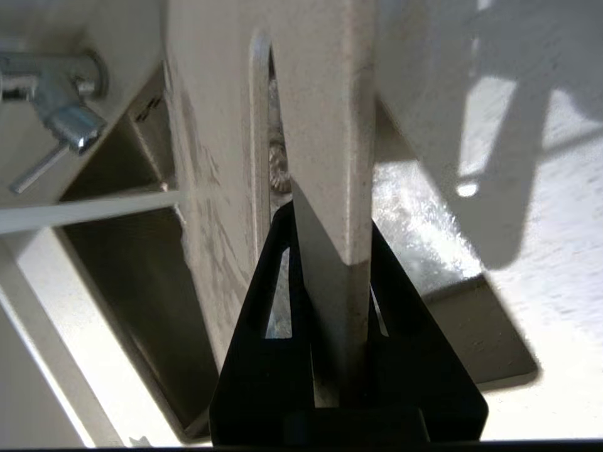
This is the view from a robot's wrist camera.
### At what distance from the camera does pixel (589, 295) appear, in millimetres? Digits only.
283

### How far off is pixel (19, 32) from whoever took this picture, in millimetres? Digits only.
408

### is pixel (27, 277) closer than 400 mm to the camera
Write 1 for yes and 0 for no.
0

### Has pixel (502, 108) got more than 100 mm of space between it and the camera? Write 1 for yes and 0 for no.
1

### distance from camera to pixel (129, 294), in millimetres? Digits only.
644

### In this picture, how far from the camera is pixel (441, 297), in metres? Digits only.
0.338

